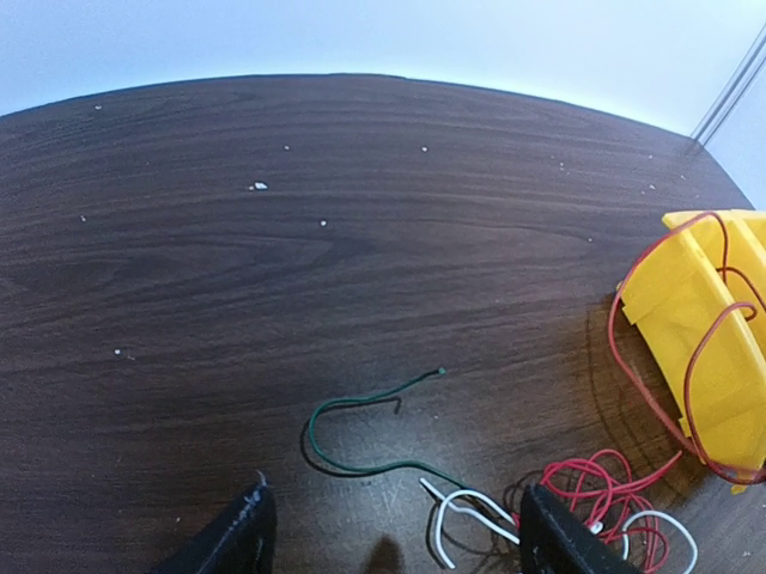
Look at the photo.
### how far is the hand from the yellow bin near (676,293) at the finger tips
Roughly is fine.
approx 224mm

